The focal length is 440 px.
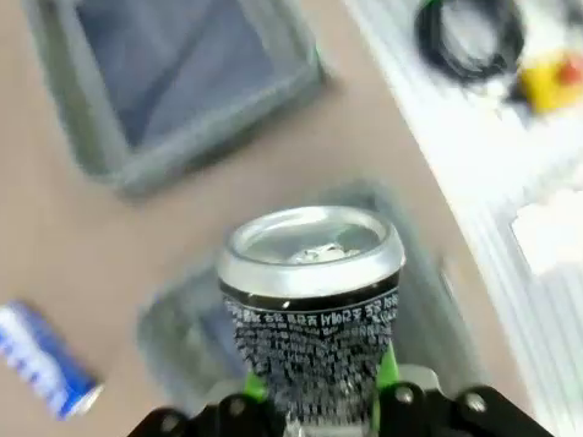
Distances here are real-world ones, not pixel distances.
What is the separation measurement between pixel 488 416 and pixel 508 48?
572mm

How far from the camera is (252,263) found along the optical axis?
0.103 meters

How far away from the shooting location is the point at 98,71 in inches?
16.46

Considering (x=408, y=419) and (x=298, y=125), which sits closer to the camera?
(x=408, y=419)

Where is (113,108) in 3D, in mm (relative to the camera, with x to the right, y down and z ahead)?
(-180, -112, 415)

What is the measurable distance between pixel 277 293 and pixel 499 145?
21.38 inches

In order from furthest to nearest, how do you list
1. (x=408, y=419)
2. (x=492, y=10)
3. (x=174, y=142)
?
(x=492, y=10) > (x=174, y=142) > (x=408, y=419)

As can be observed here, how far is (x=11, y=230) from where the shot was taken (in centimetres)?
42.5

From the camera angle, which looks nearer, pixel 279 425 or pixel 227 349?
pixel 279 425

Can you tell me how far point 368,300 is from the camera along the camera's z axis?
10.0 cm

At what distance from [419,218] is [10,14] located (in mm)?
542

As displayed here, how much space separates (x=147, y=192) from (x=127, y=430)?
24.9 cm

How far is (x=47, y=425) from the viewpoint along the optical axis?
411mm

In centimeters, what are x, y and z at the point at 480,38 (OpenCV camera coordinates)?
(25.7, -24.8, 53.7)

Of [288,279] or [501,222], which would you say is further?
[501,222]

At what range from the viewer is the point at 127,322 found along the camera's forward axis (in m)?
0.416

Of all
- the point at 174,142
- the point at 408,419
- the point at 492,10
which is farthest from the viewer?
the point at 492,10

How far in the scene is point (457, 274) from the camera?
40.6cm

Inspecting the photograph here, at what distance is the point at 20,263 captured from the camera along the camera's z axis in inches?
16.65

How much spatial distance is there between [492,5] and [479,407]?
599 millimetres

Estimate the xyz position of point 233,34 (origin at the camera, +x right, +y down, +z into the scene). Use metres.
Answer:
(-0.058, -0.183, 0.415)

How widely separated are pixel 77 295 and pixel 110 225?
0.082 metres

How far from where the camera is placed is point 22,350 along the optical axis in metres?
0.368
